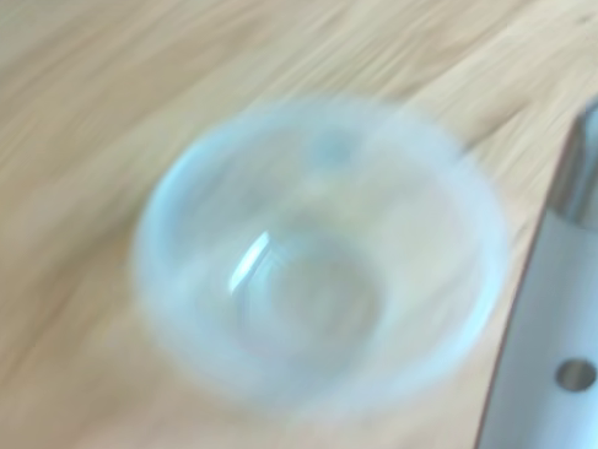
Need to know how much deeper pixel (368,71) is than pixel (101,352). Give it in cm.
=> 8.1
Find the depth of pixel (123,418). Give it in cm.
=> 37.2
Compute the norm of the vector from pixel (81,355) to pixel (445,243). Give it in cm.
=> 20.7
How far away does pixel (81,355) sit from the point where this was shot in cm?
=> 38.8
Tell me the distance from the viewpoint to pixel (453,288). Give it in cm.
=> 39.9
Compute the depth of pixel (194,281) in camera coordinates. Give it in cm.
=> 40.4
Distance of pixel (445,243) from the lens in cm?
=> 41.2
